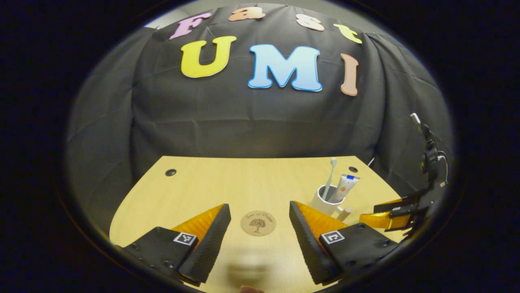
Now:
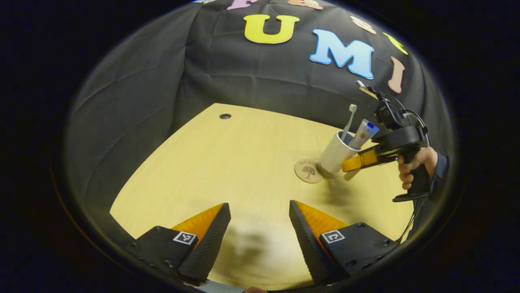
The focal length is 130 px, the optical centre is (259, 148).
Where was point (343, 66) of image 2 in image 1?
[286, 85]
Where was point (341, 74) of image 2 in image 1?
[284, 95]
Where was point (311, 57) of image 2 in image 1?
[249, 83]
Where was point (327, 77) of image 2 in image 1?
[270, 103]
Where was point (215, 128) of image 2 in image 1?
[161, 188]
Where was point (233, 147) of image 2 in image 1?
[178, 210]
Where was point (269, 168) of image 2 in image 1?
hidden
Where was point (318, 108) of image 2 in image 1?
[268, 141]
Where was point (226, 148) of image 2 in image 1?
[171, 211]
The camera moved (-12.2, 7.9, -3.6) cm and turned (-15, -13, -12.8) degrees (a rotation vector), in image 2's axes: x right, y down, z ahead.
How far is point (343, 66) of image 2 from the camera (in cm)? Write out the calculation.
Same point in image 1: (286, 85)
Lens distortion: too large to triangulate
Estimated depth ≈ 46.7 cm
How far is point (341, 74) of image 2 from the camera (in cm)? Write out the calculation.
Same point in image 1: (284, 95)
Lens distortion: too large to triangulate
Estimated depth ≈ 51.2 cm
